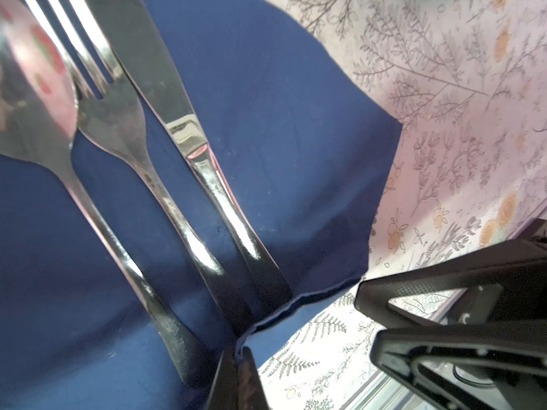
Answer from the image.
With respect to the picture, does the dark navy paper napkin at (21, 343) head down or up to reach the fork at (111, 121)?
Answer:
Up.
In which direction, left or right, would the dark navy paper napkin at (21, 343) need to slide to be horizontally centred in this wrist-camera image?
Answer:
Right.
In which horizontal direction in the image must the fork at (111, 121) be moved to line up with the gripper?
Answer:
Right.
